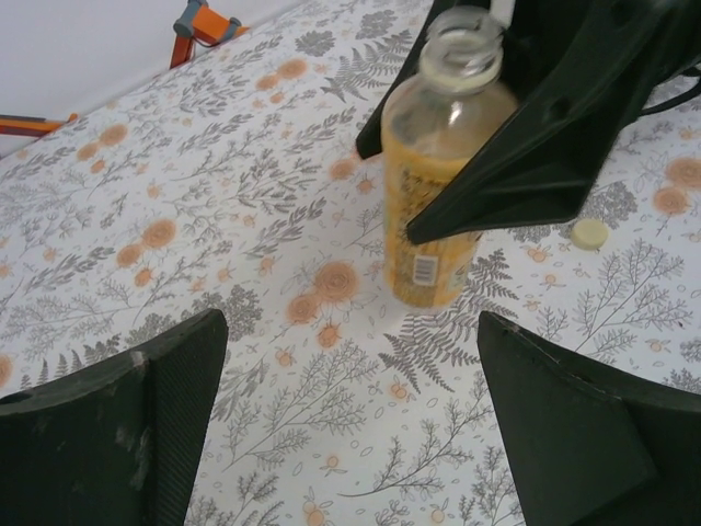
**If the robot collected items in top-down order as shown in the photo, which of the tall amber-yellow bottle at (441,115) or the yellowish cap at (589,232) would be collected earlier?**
The tall amber-yellow bottle.

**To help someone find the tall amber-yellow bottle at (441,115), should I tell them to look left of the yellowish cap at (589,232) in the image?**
Yes.

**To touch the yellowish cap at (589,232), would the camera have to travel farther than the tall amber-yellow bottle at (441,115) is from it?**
Yes.

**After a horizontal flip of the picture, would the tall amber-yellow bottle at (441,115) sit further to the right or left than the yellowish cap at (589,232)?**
Right.

